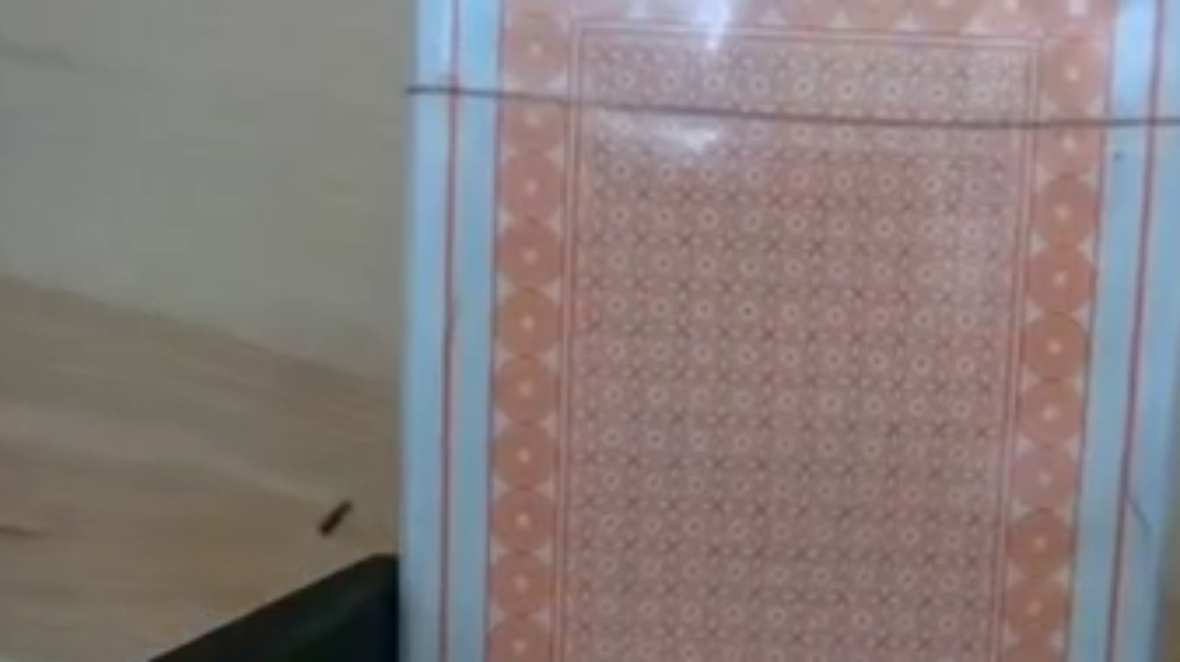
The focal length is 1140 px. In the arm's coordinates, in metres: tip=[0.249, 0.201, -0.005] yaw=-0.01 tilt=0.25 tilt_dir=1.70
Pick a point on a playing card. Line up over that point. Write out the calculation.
Playing card: pixel (800, 376)
Spot straight below the gripper: (827, 605)
Offset right in the image ≈ -0.003 m
Offset up in the image ≈ 0.023 m
Image right, in the arm's axes = (cos(yaw), sin(yaw)) = (cos(-0.01), sin(-0.01)) = (1.000, -0.010)
Image up, in the arm's axes = (-sin(yaw), cos(yaw)) = (0.010, 1.000)
Move = offset right × image right + offset up × image up = -0.003 × (1.000, -0.010) + 0.023 × (0.010, 1.000) = (-0.003, 0.023) m
Target = tip + move = (0.249, 0.201) + (-0.003, 0.023) = (0.246, 0.224) m
Distance to move = √((-0.003)² + 0.023²) = 0.023 m
Lined up before moving (within 0.02 m)? 0.023 ≥ 0.02, so no
